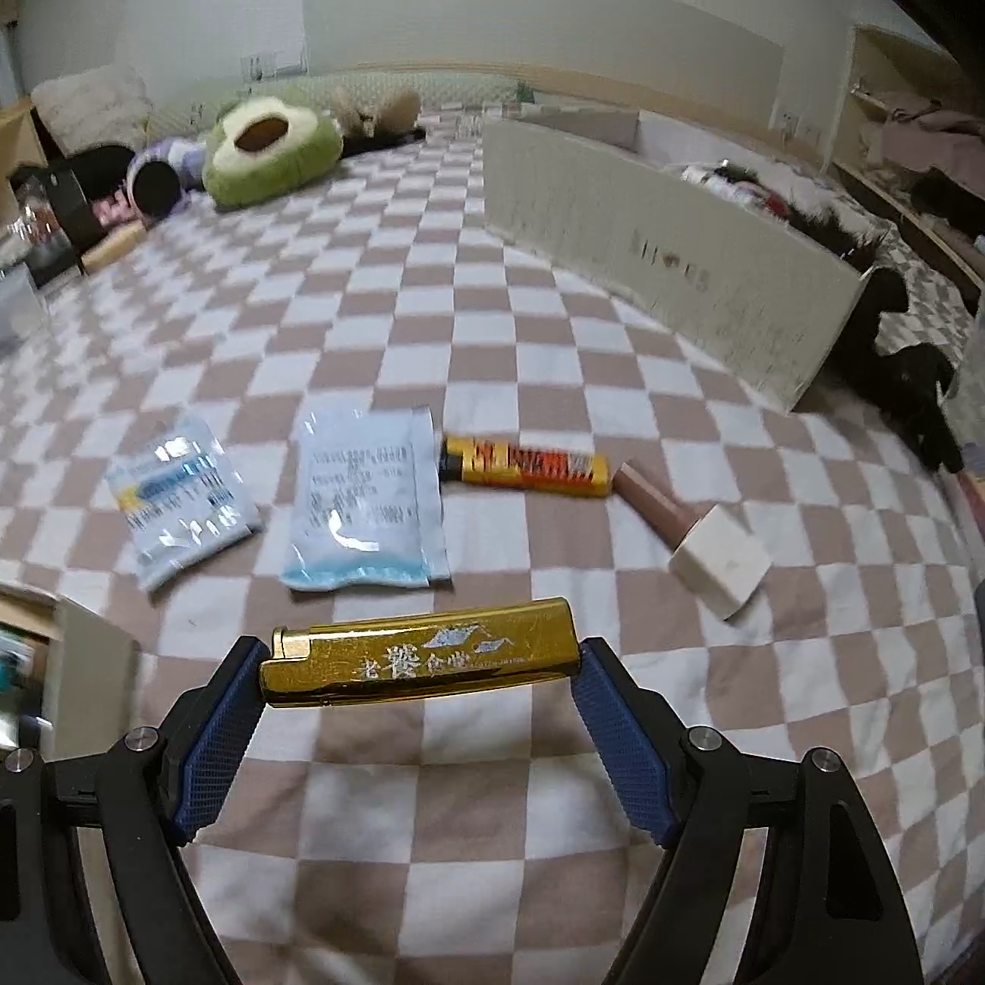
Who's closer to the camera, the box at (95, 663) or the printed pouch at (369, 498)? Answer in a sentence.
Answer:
Of the box at (95, 663) and the printed pouch at (369, 498), the camera is closer to the box.
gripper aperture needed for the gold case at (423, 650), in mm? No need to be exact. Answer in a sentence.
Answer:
To grasp the gold case at (423, 650), the gripper must open about 20 mm.
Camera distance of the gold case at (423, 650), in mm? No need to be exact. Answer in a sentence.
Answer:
From where the picture was taken, the gold case at (423, 650) is about 106 mm away.
